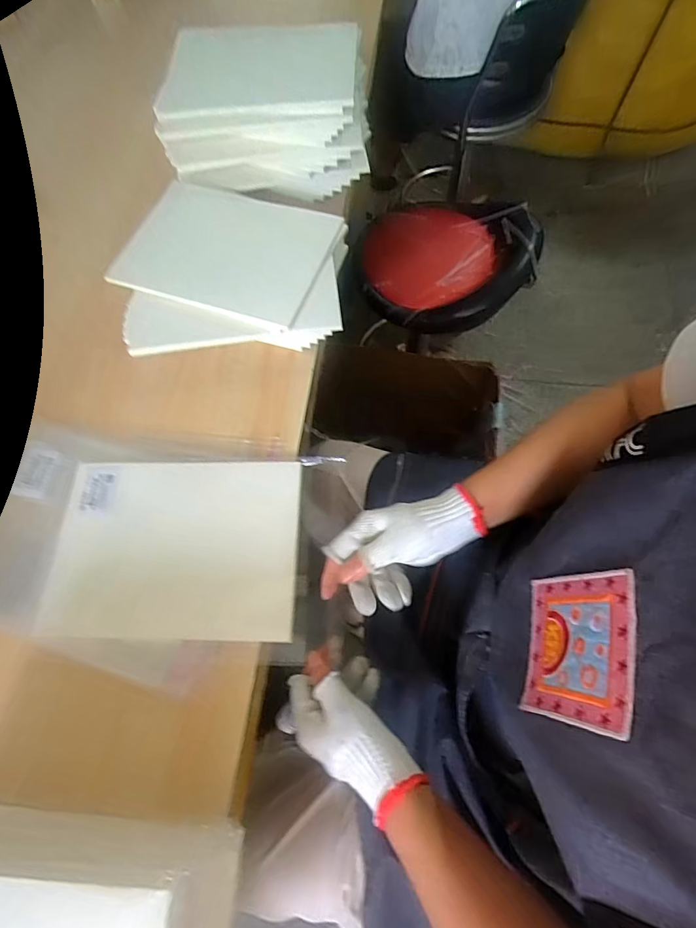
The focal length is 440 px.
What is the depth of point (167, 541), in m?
0.460
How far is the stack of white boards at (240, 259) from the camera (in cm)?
57.9
